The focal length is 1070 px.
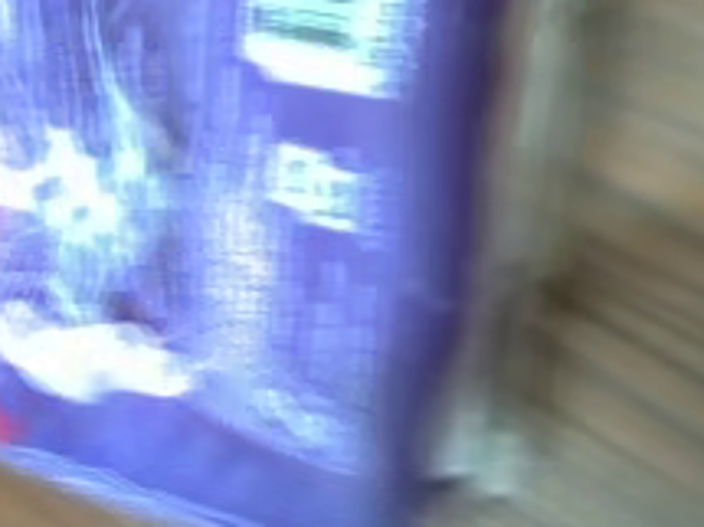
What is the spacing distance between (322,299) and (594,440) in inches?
3.05

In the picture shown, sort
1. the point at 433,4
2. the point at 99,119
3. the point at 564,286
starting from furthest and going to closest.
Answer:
the point at 564,286
the point at 99,119
the point at 433,4

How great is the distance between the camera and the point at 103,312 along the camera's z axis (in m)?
0.16

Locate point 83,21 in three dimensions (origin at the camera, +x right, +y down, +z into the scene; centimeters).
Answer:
(-3.8, -3.4, 14.8)

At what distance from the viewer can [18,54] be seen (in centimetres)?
15.5

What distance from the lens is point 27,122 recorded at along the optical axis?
15.8 cm

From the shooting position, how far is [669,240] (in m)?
0.18

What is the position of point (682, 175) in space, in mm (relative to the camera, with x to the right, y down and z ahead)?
(57, -15, 181)

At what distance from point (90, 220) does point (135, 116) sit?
0.02 metres

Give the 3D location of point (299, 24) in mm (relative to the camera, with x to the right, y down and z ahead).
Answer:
(-7, -30, 133)

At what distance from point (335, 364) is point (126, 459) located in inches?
1.64

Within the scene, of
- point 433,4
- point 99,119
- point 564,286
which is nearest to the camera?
point 433,4

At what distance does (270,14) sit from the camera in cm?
13.5

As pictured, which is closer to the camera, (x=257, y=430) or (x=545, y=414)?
(x=257, y=430)

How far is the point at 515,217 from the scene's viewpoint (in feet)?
0.64

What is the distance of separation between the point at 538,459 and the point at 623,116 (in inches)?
2.63

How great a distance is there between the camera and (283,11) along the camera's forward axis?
133 mm

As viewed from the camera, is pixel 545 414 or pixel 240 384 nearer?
pixel 240 384

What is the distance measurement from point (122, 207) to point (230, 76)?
0.091 ft

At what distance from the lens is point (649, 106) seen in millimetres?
180

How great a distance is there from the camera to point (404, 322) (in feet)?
0.47

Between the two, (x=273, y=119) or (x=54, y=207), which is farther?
(x=54, y=207)

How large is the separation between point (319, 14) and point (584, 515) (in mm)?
115
